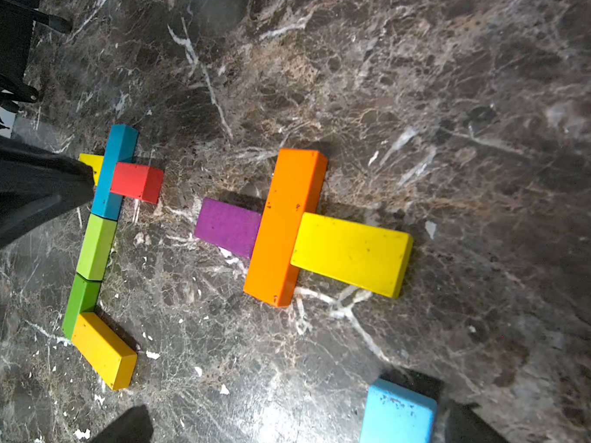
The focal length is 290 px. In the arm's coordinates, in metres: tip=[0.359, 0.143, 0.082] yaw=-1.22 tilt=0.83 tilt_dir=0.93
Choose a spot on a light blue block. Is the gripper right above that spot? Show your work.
Light blue block: pixel (392, 441)
Spot straight below the gripper: (362, 382)
Error right in the image ≈ 0.017 m
Error up in the image ≈ -0.019 m
Image right, in the arm's axes = (cos(yaw), sin(yaw)) = (cos(-1.22), sin(-1.22)) = (0.344, -0.939)
Image up, in the arm's axes = (-sin(yaw), cos(yaw)) = (0.939, 0.344)
Move = error right · image right + error up · image up = 0.017 · (0.344, -0.939) + (-0.019) · (0.939, 0.344) = (-0.012, -0.022) m
New position = tip + move = (0.359, 0.143) + (-0.012, -0.022) = (0.347, 0.121) m
Length of the move = √((-0.012)² + (-0.022)²) = 0.025 m
Lined up (within 0.02 m)? 0.025 ≥ 0.02, so no
